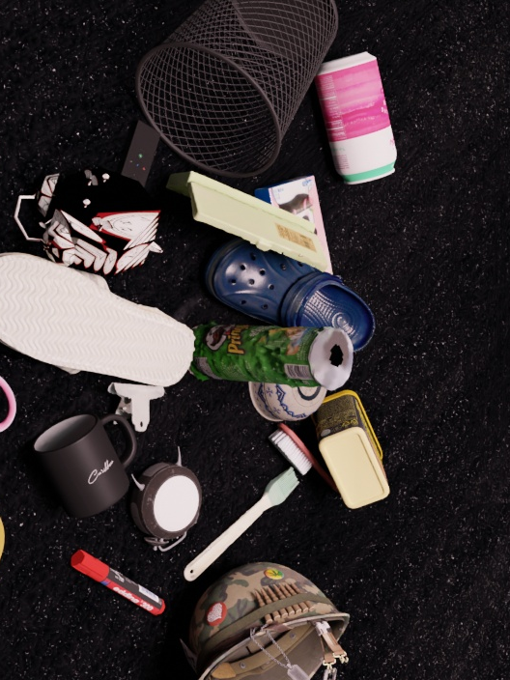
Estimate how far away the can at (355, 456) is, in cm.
124.0
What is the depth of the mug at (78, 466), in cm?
98.4
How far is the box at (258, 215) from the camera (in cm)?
106.9
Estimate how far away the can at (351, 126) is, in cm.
123.4
